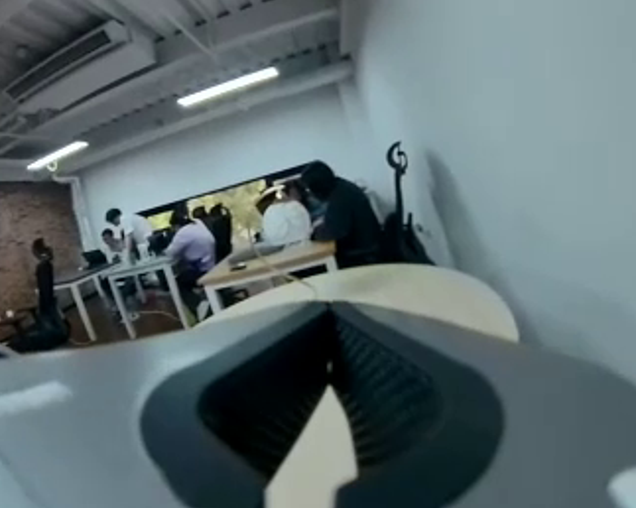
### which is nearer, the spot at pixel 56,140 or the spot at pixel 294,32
The spot at pixel 294,32

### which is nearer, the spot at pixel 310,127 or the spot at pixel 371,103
The spot at pixel 371,103

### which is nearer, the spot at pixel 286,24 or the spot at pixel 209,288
The spot at pixel 209,288

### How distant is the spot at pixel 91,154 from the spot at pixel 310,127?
361 centimeters

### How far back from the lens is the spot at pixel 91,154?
397 centimeters

